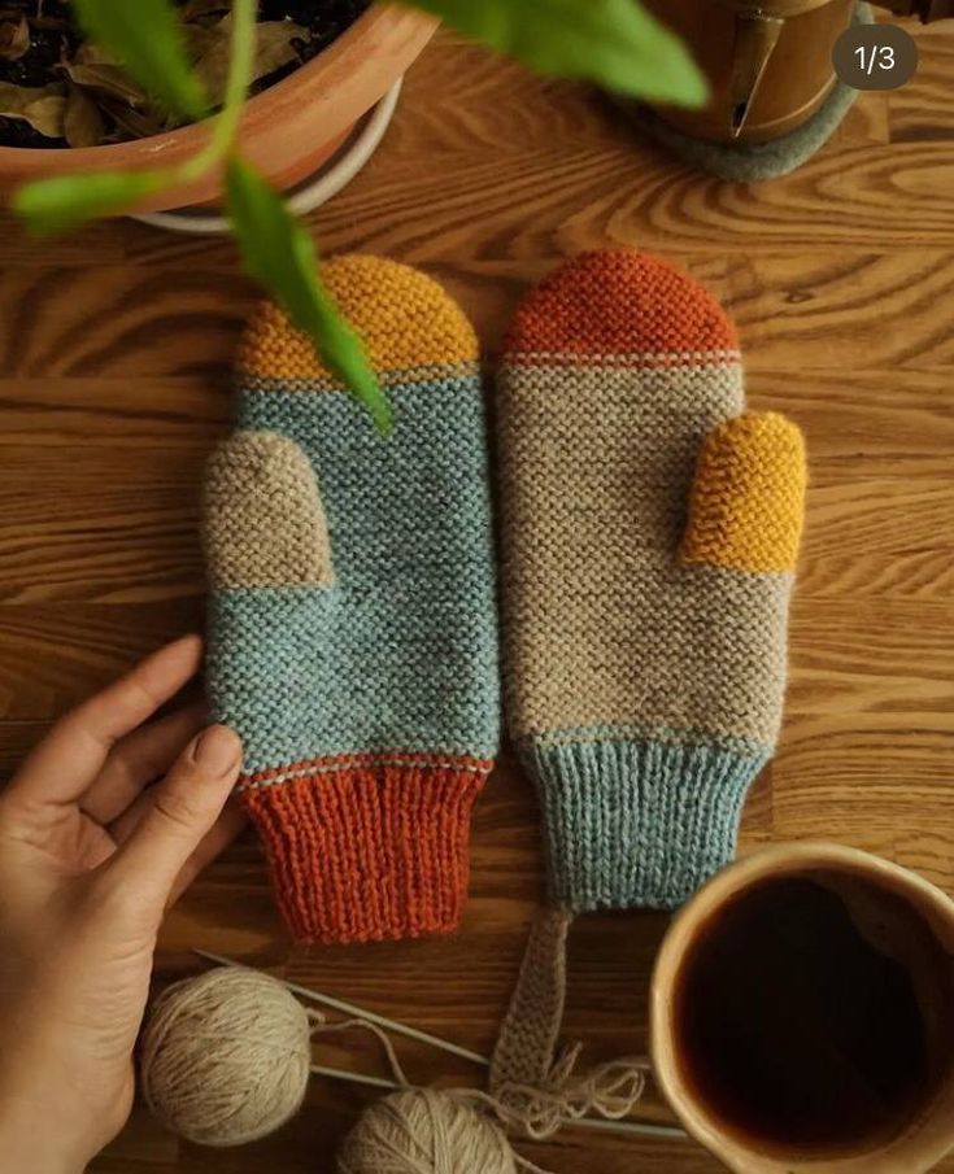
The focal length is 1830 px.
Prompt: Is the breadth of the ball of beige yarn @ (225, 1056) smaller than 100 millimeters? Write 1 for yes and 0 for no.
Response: 1

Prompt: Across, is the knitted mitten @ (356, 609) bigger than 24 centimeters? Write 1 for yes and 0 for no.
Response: 0

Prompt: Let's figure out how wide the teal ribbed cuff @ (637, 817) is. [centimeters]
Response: 7.8 centimeters

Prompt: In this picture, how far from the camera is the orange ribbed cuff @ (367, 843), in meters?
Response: 0.718 meters

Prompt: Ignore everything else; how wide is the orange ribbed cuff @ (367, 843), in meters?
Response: 0.079 meters

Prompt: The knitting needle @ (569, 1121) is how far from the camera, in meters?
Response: 0.709 meters

